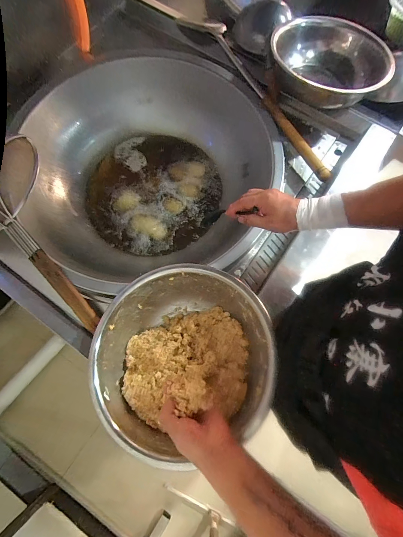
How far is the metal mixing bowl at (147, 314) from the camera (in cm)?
57.0
